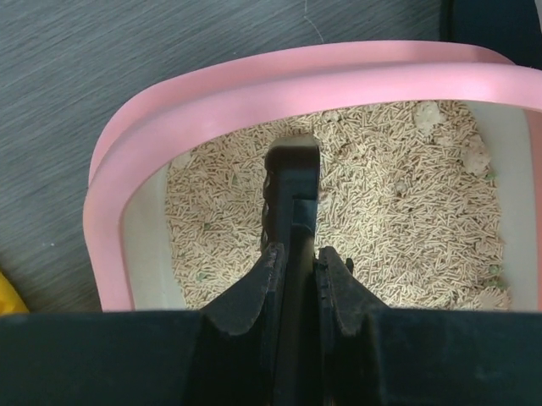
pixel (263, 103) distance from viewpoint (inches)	5.7
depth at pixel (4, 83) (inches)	11.1
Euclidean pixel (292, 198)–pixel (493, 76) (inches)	4.0
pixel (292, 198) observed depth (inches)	6.9
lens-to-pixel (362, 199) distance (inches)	11.2
